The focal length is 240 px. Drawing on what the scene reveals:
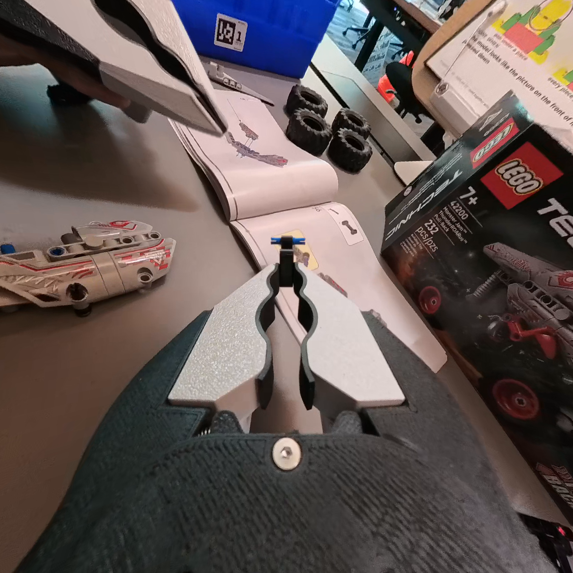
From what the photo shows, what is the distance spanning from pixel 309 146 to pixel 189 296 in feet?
0.782

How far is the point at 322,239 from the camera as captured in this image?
224 mm

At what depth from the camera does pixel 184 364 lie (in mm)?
73

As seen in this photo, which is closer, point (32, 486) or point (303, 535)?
point (303, 535)

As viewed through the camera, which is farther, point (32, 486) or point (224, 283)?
point (224, 283)

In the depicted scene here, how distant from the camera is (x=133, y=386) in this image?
2.61 inches

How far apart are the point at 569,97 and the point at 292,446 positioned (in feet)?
1.230

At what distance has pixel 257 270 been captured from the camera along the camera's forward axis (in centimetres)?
19.2

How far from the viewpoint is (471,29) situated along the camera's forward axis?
26.3 cm

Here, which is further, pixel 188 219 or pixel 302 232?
pixel 302 232

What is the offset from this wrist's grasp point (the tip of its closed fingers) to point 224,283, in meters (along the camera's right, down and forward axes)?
(-0.045, 0.013, 0.023)

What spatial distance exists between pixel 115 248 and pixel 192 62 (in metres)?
0.117

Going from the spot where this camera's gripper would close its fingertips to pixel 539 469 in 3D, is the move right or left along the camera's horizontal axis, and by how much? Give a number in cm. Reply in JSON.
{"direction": "right", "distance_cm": 20.3}

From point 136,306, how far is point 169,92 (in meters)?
0.125

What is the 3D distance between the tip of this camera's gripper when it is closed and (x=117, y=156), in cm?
16.8

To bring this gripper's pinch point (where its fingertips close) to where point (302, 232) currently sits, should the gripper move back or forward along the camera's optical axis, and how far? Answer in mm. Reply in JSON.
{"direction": "forward", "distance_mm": 64}

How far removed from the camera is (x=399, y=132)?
463 millimetres

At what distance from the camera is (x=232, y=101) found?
289mm

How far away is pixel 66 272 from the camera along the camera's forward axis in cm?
12.1

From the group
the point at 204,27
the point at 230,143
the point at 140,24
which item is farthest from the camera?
the point at 204,27

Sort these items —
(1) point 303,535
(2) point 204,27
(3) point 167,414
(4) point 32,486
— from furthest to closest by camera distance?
(2) point 204,27, (4) point 32,486, (3) point 167,414, (1) point 303,535

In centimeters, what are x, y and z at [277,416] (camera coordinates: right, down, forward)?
(-0.5, 7.9, 14.6)

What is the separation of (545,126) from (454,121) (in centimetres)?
13.9

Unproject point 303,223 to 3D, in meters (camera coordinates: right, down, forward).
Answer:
(0.016, -0.058, 0.223)

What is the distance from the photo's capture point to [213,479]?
0.151 ft

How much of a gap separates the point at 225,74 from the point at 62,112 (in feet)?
0.667

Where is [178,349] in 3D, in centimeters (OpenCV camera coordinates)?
(-3.5, 2.0, 7.8)
